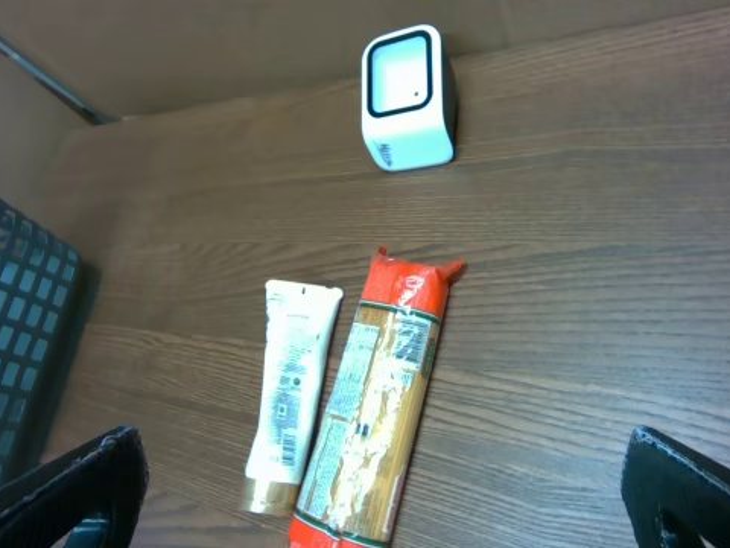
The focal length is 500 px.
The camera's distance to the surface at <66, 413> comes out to 62.6 centimeters.
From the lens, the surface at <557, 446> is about 35.9 centimeters away.
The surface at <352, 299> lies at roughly 50.1 centimeters from the camera.
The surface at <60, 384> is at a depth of 64.7 centimeters.
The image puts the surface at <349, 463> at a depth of 39.0 centimeters.
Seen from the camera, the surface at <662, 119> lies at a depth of 43.1 centimeters.
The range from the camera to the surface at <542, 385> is 38.2 centimeters.
